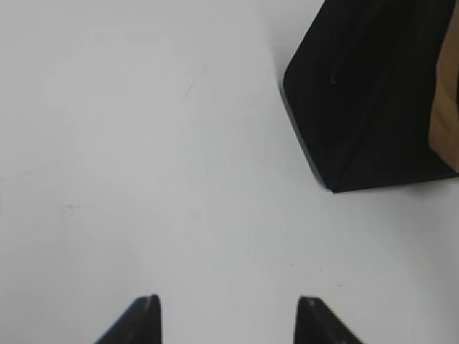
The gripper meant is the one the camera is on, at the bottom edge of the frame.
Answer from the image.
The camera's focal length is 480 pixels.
fingertips to the bag seen at [394, 91], full move in tool frame pls
Give it in cm.
It needs 12.1 cm to the right, 2.7 cm up and 25.5 cm forward.
